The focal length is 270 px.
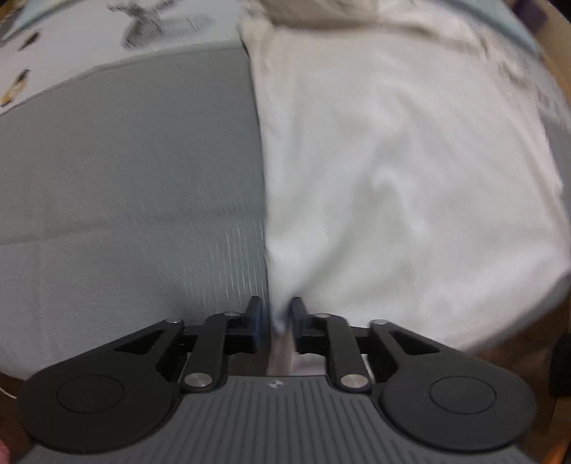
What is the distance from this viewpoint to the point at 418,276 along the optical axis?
19.0 cm

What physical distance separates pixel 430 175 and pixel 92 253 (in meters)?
0.292

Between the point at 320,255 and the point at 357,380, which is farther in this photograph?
the point at 320,255

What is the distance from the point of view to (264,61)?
22.5 centimetres

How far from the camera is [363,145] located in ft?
0.696

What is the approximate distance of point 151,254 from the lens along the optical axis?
0.175 meters

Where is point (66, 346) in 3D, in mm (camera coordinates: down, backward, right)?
(83, -148, -167)

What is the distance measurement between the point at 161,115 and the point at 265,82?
100 millimetres

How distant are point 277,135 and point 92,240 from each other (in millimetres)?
170

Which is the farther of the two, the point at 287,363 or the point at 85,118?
the point at 85,118

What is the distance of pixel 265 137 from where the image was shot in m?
0.206

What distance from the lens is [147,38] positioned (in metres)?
0.223

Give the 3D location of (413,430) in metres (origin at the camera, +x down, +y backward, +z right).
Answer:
(0.040, -0.041, 0.028)

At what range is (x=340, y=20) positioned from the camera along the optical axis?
239 millimetres

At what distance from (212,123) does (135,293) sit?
5.78 inches

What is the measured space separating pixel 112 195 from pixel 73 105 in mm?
141

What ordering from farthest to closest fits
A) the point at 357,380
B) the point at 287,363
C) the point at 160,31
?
the point at 160,31 → the point at 287,363 → the point at 357,380

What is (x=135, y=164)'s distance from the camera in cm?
19.0

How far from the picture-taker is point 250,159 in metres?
0.201

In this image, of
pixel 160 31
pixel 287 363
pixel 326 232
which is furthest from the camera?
pixel 160 31

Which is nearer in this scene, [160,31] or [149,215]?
[149,215]

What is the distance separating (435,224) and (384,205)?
0.173 feet

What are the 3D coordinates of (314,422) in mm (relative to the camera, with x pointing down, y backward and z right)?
(39, -48, 8)
